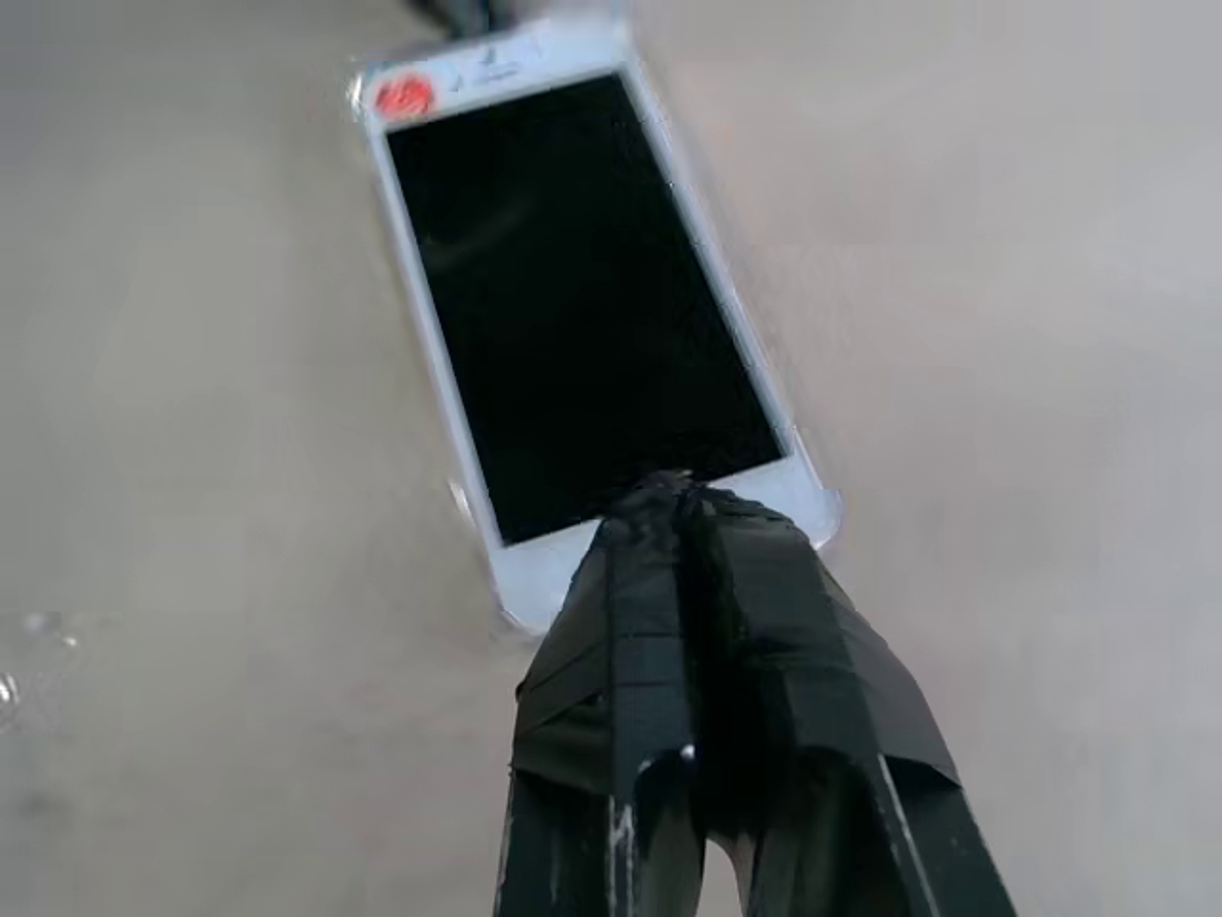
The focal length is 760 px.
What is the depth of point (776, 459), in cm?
14.1
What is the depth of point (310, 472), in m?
0.139
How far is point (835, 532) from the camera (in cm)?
13.8
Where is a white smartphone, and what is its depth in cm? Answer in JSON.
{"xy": [554, 100], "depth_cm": 16.2}
